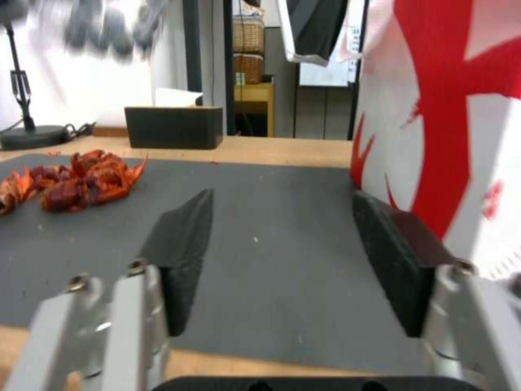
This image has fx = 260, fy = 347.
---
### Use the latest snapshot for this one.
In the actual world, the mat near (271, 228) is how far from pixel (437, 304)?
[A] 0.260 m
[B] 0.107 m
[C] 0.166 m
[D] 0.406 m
A

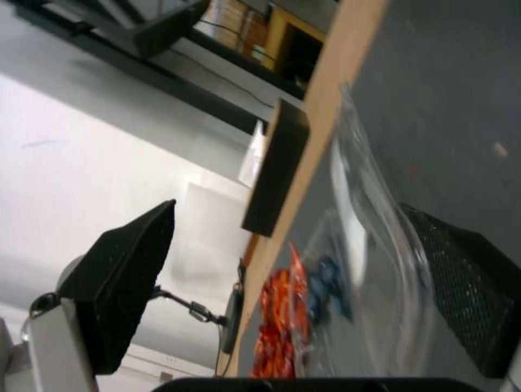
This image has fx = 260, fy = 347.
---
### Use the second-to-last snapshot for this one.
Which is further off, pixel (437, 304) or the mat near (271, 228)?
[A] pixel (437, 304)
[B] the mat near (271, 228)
B

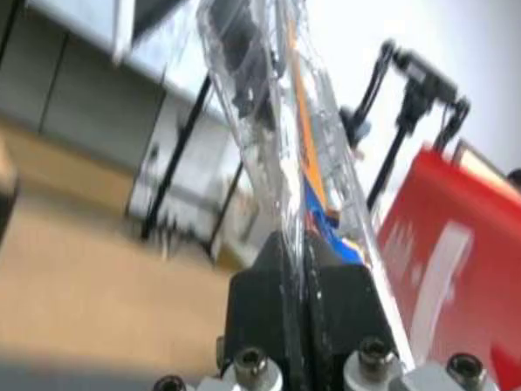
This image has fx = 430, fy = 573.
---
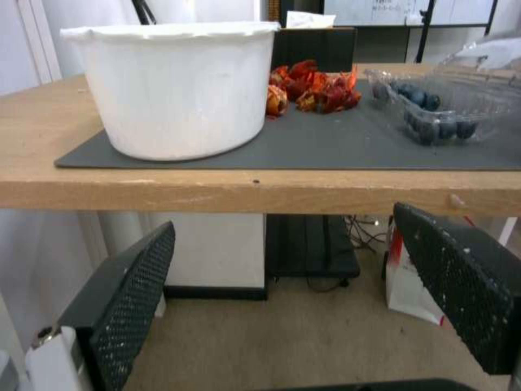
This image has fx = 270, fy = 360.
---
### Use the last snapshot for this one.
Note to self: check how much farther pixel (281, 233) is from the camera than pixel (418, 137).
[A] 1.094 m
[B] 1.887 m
A

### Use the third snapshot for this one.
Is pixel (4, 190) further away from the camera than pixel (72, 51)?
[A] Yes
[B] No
B

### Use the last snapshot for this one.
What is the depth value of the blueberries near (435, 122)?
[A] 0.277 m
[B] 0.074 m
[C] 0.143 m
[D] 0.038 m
A

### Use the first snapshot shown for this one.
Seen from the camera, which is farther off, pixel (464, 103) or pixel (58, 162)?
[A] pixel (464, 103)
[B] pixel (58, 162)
B

